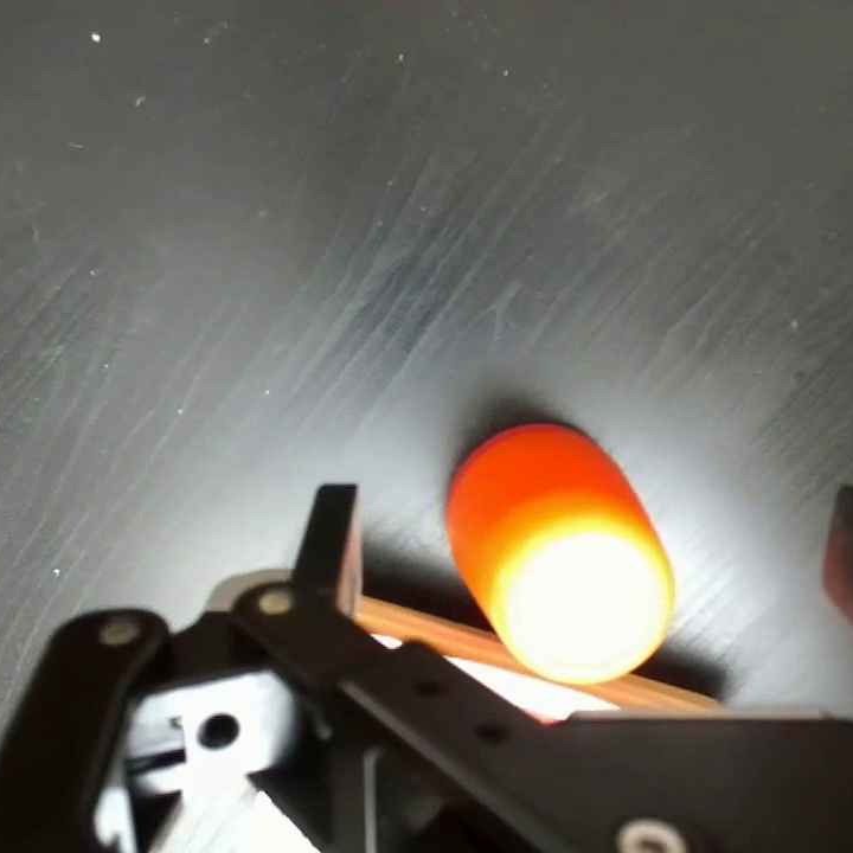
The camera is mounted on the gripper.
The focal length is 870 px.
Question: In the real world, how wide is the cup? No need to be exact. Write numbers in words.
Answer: Six centimetres

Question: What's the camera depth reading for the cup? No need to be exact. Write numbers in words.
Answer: Twenty-eight centimetres

